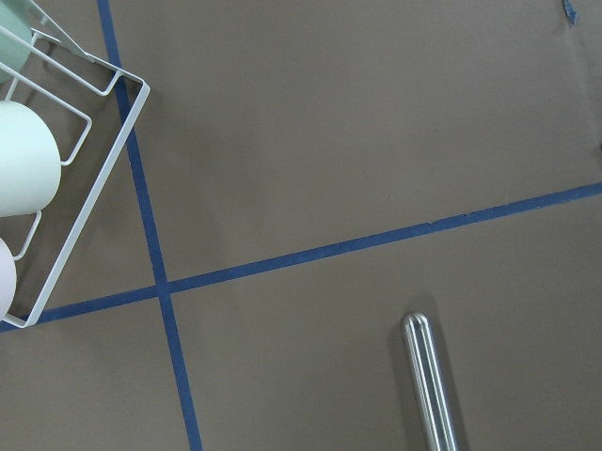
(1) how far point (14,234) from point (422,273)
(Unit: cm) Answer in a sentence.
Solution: The straight-line distance between point (14,234) and point (422,273) is 34.6 cm.
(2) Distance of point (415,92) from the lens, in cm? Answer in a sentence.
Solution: The picture puts point (415,92) at a depth of 38.1 cm.
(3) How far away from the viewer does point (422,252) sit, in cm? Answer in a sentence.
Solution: The estimated depth of point (422,252) from the camera is 37.3 cm.
